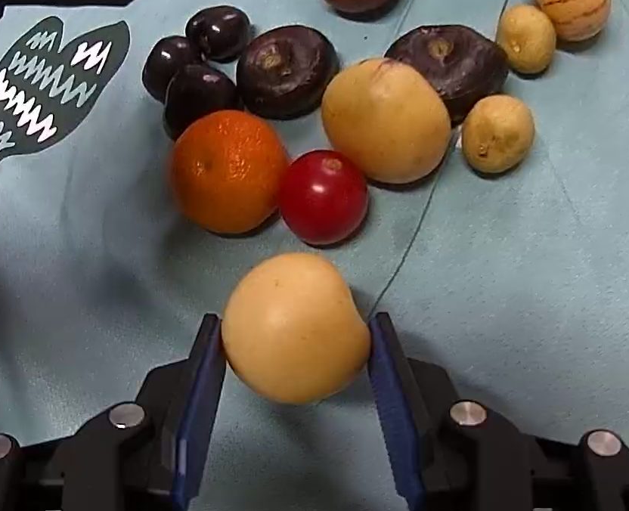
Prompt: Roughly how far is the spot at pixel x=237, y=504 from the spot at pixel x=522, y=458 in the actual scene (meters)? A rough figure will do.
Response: Around 0.11 m.

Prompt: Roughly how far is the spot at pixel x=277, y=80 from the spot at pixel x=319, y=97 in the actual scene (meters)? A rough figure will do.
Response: Around 0.02 m.

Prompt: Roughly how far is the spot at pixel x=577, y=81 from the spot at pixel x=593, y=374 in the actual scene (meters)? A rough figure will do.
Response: Around 0.12 m.

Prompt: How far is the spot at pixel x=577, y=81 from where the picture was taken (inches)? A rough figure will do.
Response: I'd estimate 6 in.

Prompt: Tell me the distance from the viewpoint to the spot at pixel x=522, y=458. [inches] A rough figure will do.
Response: About 3 in from the camera.

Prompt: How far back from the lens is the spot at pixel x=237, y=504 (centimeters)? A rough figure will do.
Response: That's 14 cm.

